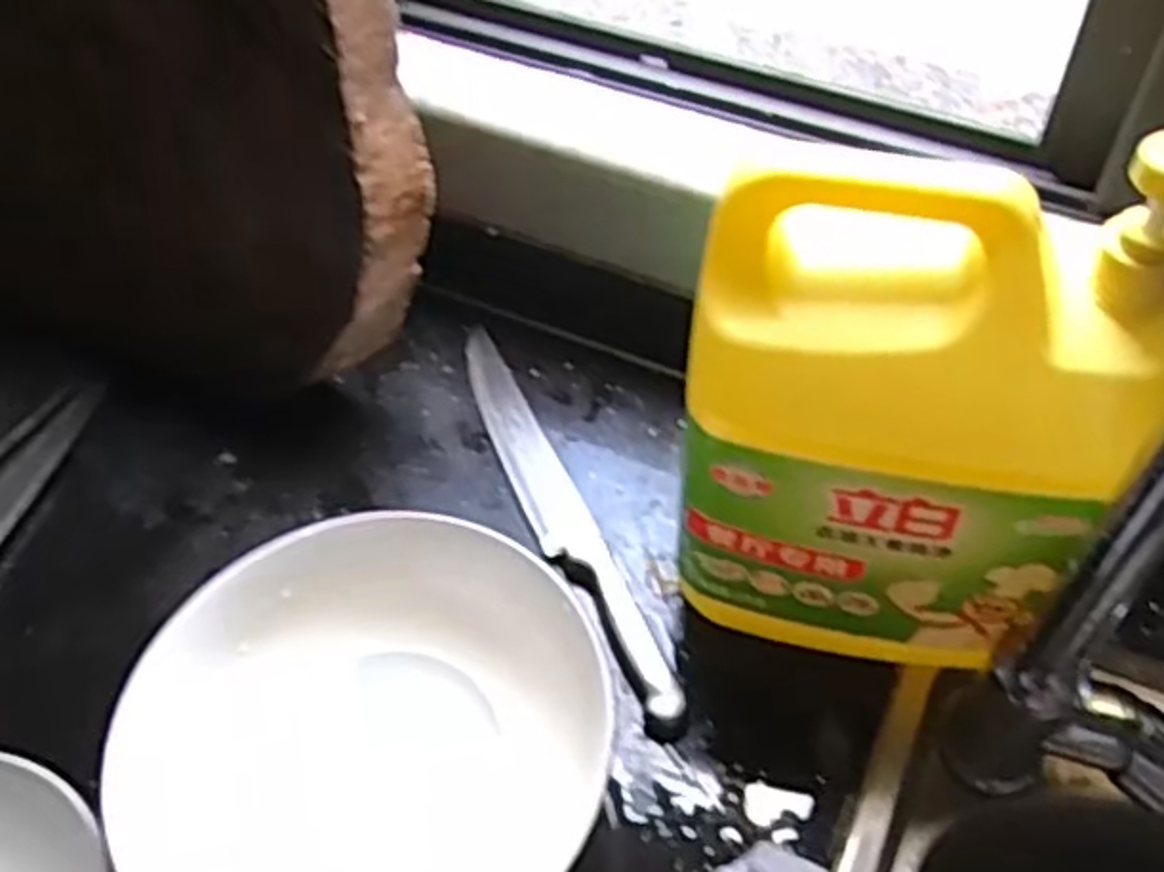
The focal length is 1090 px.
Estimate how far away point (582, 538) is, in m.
0.61
